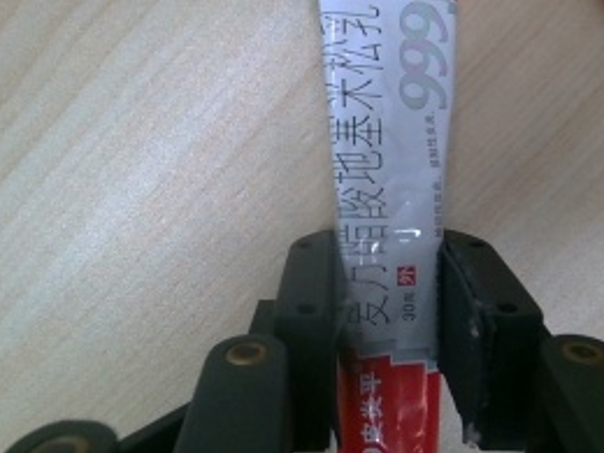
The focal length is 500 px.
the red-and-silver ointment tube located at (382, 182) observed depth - 9cm.
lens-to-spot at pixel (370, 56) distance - 8cm.
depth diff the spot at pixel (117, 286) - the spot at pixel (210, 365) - 4cm.
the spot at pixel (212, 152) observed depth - 11cm.
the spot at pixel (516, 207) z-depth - 11cm.
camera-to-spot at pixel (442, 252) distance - 9cm.
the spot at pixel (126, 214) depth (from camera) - 11cm.
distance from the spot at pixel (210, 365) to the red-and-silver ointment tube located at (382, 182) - 4cm.
